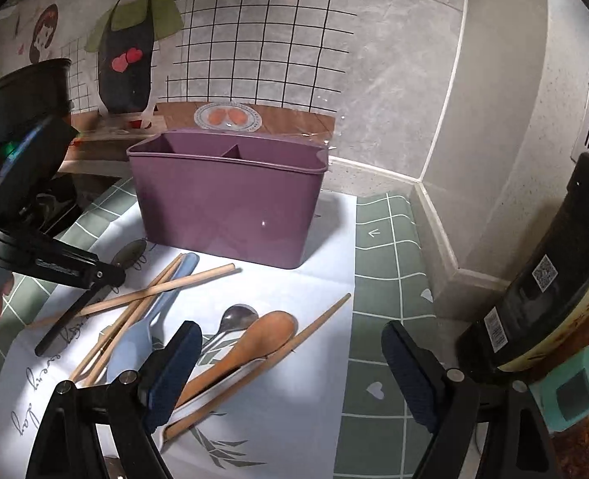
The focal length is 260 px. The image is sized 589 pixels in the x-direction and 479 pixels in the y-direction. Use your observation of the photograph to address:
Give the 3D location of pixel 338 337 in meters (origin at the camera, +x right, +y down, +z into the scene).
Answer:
(0.037, 0.082, 0.200)

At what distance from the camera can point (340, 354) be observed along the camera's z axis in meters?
0.19

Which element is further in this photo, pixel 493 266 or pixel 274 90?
pixel 274 90

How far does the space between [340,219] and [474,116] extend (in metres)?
0.22

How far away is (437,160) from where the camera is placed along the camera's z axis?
30.2cm

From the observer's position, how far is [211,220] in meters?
0.23

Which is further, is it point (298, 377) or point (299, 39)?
point (299, 39)

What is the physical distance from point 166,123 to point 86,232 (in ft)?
0.80

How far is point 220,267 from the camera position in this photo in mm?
231

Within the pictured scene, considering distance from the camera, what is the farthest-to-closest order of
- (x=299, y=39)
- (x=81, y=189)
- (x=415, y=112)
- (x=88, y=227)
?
(x=81, y=189) → (x=415, y=112) → (x=299, y=39) → (x=88, y=227)

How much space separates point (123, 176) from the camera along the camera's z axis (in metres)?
0.37

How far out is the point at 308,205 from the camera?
0.695 ft

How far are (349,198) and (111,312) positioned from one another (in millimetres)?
346

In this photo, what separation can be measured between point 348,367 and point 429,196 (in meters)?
0.26

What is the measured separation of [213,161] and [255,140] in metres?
0.08

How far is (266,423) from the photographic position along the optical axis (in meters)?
0.14

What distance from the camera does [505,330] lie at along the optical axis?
0.14 metres

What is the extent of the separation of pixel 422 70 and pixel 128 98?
498 mm

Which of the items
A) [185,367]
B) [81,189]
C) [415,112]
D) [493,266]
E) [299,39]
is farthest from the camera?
[81,189]

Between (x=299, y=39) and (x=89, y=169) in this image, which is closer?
(x=299, y=39)

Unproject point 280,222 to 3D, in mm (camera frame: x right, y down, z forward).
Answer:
(-12, -14, 222)

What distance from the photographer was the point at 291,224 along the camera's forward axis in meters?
0.22

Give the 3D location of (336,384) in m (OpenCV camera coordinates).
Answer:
(0.032, 0.108, 0.167)
